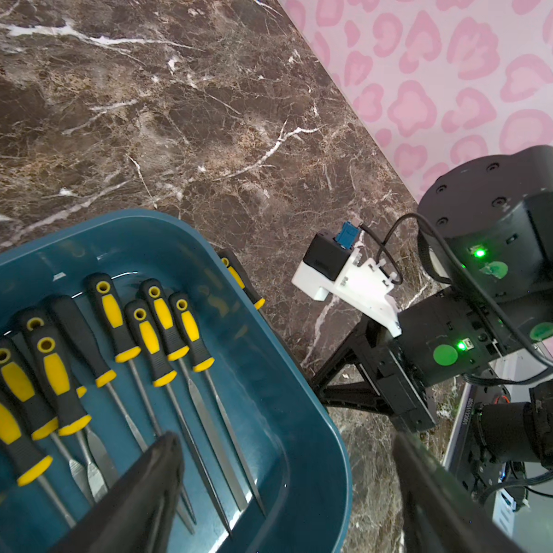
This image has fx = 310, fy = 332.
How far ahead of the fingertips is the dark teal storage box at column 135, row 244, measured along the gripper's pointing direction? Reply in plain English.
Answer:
The approach depth from the fingertips to the dark teal storage box at column 135, row 244 is about 14.8 centimetres.
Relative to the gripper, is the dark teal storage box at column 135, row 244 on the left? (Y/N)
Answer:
Y.
